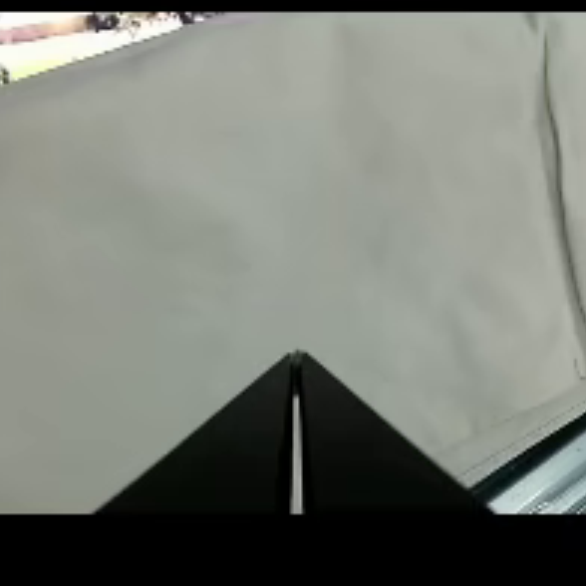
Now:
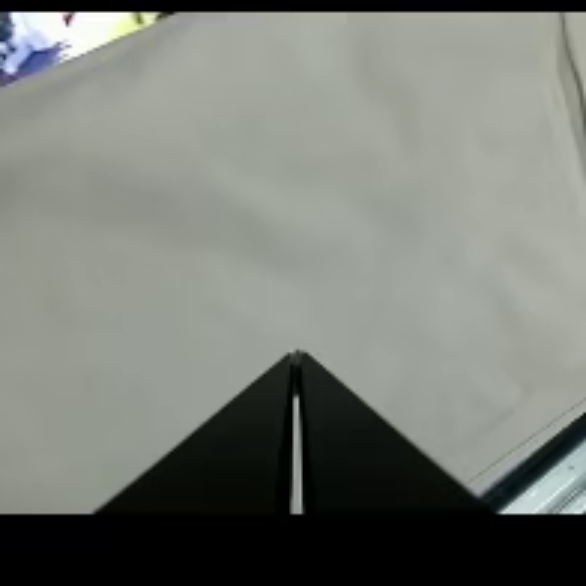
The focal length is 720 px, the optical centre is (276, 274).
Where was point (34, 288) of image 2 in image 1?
[99, 248]
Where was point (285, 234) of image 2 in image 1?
[328, 214]
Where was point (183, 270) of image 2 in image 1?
[234, 241]
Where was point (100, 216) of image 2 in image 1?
[162, 186]
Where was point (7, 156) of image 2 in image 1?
[82, 126]
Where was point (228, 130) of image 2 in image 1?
[281, 114]
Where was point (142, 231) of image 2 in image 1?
[198, 202]
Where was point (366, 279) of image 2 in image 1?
[399, 260]
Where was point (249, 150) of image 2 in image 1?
[299, 134]
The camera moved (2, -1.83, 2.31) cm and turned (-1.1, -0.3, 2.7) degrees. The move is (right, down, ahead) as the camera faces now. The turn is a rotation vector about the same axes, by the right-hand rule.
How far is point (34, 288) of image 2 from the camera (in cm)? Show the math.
In image 1: (99, 248)
Lens distortion: small
With the camera's turn undone = (99, 248) rotated by (1.1, 0.3, -2.7) degrees = (102, 242)
Parallax in x = 102 - 34 = 68 px
Pixels from centre = 102 - 276 = -174 px
Depth = (focal length * move right - pixels from centre * move ahead) / parallax = (720 * 2 - (-174) * 2.31) / 68 = (1440 - (-401.94)) / 68 = 1841.94 / 68 = 27.1 cm
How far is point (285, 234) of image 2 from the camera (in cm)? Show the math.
In image 1: (328, 214)
Lens distortion: small
With the camera's turn undone = (328, 214) rotated by (1.1, 0.3, -2.7) degrees = (329, 198)
Parallax in x = 329 - 285 = 44 px
Pixels from centre = 329 - 276 = 53 px
Depth = (focal length * move right - pixels from centre * move ahead) / parallax = (720 * 2 - 53 * 2.31) / 44 = (1440 - 122.43) / 44 = 1317.57 / 44 = 29.9 cm
